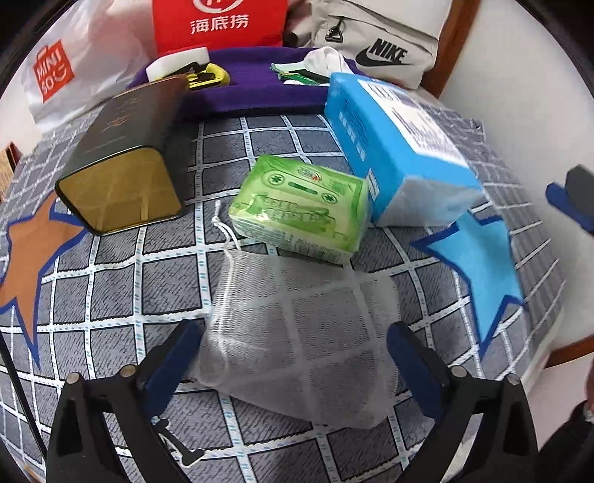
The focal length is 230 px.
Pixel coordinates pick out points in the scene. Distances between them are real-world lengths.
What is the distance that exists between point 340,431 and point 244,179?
17.3cm

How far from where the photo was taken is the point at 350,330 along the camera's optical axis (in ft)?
0.391

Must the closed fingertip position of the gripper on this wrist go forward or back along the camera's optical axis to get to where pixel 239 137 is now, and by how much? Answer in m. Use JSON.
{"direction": "forward", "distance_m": 0.049}

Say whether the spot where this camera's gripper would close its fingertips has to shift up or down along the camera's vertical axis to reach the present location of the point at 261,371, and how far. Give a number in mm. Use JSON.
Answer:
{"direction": "down", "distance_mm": 22}

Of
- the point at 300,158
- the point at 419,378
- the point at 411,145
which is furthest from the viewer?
the point at 300,158

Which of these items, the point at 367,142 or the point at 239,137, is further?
the point at 239,137

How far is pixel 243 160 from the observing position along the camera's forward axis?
6.47 inches

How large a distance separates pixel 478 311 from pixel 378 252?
106 mm

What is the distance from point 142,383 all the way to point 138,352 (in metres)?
0.053

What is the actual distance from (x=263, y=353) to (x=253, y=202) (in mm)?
80

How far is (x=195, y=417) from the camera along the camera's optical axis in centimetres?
8.7

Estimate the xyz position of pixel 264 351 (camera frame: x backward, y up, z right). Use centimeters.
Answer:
(-10.9, -4.7, -1.5)

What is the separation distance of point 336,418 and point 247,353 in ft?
0.196

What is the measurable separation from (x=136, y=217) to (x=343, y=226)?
0.428 feet

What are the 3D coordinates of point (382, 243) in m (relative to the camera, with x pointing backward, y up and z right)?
(-0.147, 0.010, 0.060)

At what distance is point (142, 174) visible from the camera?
0.317ft

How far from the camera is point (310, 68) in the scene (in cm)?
25.1

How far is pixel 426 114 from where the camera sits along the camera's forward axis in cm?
15.3

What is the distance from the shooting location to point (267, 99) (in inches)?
7.17

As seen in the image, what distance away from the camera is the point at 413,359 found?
0.078 metres

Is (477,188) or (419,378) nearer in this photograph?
(419,378)

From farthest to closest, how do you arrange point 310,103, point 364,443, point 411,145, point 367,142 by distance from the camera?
1. point 310,103
2. point 367,142
3. point 411,145
4. point 364,443

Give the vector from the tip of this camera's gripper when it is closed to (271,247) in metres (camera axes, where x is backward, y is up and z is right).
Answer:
(-0.006, 0.041, -0.013)

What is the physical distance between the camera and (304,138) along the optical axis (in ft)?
0.621

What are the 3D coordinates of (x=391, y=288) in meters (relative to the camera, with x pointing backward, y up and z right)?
(-0.133, -0.019, 0.061)

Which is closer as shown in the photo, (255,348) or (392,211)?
(255,348)

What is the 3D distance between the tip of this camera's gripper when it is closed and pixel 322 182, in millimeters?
82
